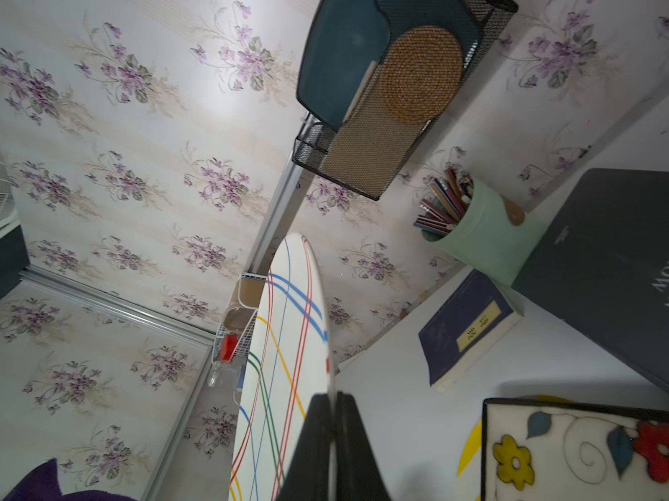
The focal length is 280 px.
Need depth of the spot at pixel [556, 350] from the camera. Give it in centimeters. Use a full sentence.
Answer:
In this image, the depth of the spot at pixel [556, 350] is roughly 36.1 centimeters.
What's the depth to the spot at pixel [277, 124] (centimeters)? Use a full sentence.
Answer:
The depth of the spot at pixel [277, 124] is 49.8 centimeters.
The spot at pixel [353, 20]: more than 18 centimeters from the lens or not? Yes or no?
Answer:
Yes
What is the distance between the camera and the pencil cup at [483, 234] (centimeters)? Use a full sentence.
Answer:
The distance from the camera to the pencil cup at [483, 234] is 38.7 centimeters.
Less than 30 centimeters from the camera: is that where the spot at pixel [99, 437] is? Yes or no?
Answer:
No
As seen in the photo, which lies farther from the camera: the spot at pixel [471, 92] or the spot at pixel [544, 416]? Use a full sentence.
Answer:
Of the two, the spot at pixel [471, 92] and the spot at pixel [544, 416], the farther is the spot at pixel [471, 92].
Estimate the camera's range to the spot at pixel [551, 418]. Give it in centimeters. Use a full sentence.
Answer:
In this image, the depth of the spot at pixel [551, 418] is roughly 31.5 centimeters.
